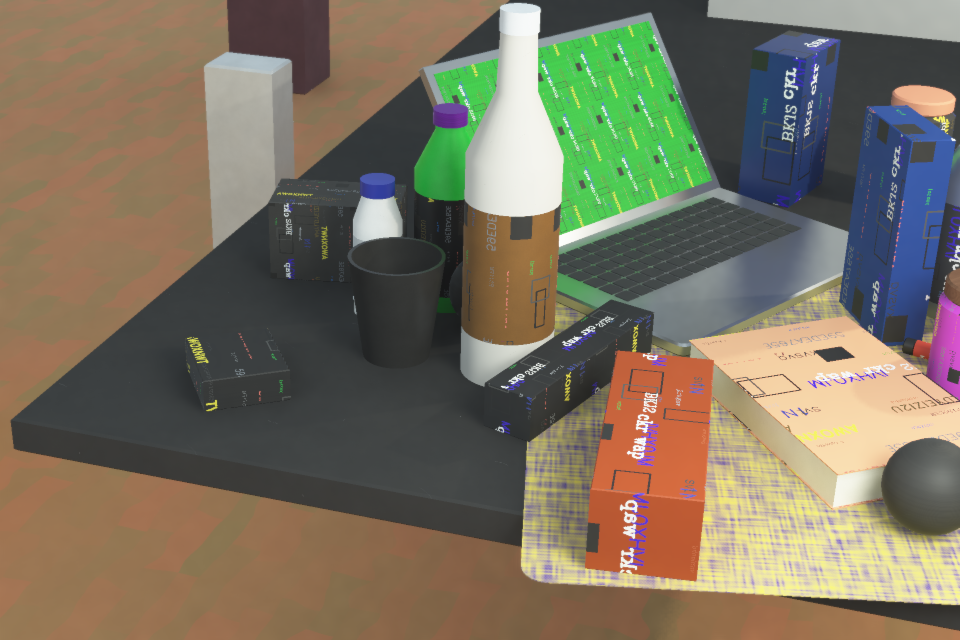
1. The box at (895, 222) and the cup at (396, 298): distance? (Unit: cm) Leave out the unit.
42
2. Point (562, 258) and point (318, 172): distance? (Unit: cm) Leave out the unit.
36
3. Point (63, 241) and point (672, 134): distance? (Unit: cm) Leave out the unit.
181
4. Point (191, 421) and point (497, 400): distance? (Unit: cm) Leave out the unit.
24
